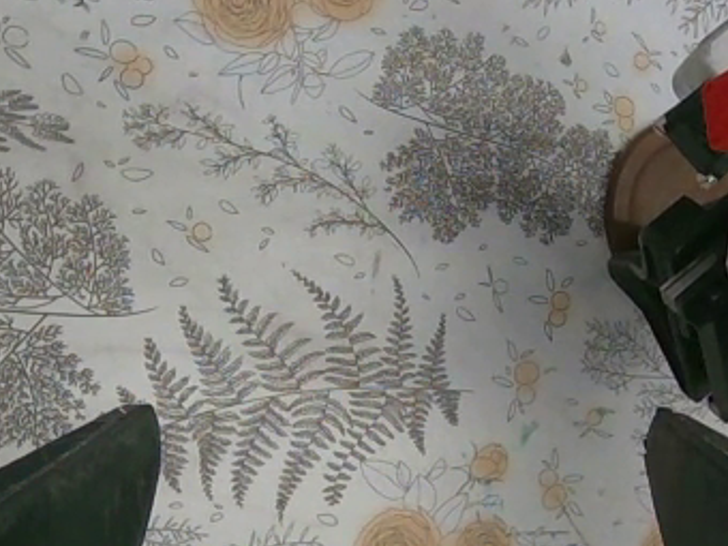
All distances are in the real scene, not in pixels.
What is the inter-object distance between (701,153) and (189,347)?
7.93 inches

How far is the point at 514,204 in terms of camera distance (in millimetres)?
374

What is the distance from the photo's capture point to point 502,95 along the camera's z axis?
1.220 feet

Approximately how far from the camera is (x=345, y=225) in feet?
1.151

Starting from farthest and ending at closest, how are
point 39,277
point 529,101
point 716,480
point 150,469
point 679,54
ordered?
point 679,54 > point 529,101 > point 39,277 > point 150,469 > point 716,480

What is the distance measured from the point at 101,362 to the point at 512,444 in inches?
7.10

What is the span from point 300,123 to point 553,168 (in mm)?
117

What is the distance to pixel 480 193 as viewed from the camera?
36.9 cm

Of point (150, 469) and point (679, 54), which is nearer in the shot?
point (150, 469)

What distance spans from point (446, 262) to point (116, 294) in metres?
0.136

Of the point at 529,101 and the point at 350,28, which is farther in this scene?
the point at 529,101

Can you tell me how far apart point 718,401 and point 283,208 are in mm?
183

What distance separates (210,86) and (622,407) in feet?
0.771

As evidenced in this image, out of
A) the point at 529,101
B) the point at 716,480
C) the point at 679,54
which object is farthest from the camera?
the point at 679,54

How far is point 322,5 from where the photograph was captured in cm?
34.7

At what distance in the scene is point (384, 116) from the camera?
1.166 ft

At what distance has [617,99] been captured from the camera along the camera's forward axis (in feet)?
1.280

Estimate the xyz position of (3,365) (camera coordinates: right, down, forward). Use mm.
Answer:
(-131, 34, 311)

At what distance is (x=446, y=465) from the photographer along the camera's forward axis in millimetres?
365

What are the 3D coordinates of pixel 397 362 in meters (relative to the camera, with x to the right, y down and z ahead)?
(0.014, 0.039, 0.358)

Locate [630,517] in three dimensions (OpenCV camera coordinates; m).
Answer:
(0.130, 0.119, 0.395)

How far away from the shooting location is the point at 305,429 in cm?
34.6
